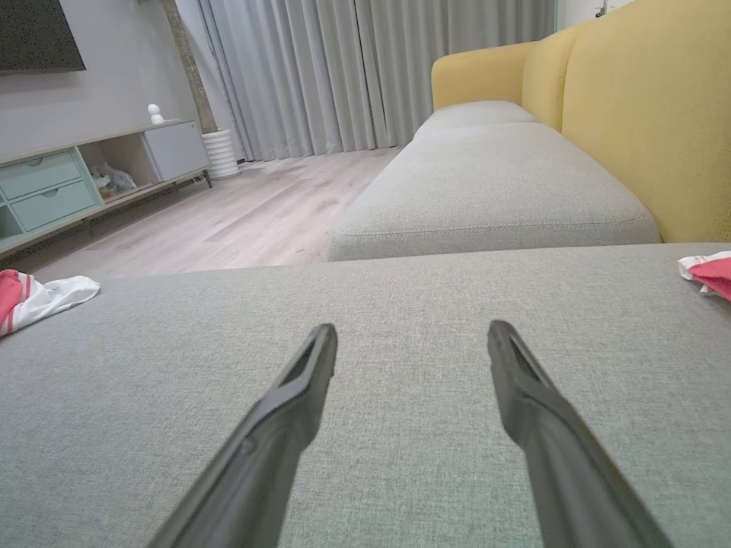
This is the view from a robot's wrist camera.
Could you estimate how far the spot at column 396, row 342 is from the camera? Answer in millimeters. About 269 millimeters
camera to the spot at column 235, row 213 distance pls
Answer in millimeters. About 2314 millimeters
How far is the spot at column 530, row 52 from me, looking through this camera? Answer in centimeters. About 231.4 centimeters
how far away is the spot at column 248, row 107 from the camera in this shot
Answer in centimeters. About 392.5 centimeters
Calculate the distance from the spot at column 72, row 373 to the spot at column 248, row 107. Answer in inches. About 161.0 inches
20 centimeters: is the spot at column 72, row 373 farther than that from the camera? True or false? True
